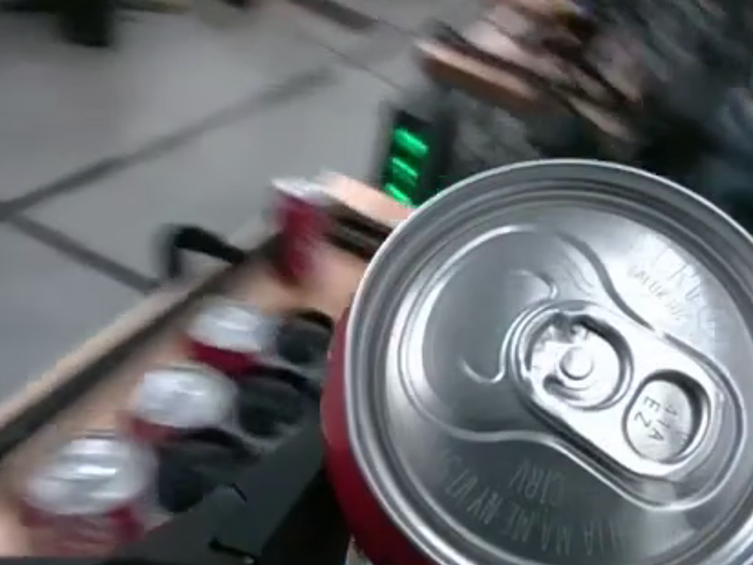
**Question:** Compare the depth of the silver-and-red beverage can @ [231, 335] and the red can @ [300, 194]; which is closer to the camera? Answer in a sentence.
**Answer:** In the depth comparison of the silver-and-red beverage can @ [231, 335] and the red can @ [300, 194], the closer one is the silver-and-red beverage can.

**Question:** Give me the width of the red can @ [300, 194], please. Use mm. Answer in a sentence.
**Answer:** A gripper closing on the red can @ [300, 194] needs an opening of about 53 mm.

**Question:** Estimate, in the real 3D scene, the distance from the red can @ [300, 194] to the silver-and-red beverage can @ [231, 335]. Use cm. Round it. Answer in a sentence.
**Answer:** Measured in 3D, the distance from the red can @ [300, 194] to the silver-and-red beverage can @ [231, 335] is 29 cm.

